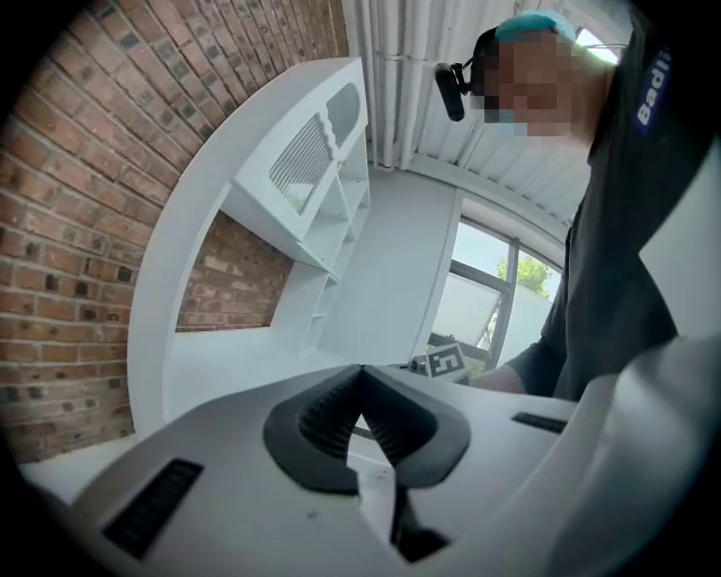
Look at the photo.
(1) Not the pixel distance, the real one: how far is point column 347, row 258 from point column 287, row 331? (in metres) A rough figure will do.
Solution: ~0.6 meters
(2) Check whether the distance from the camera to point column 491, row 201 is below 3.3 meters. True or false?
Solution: True
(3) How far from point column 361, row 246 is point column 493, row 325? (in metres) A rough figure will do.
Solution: ~1.8 meters
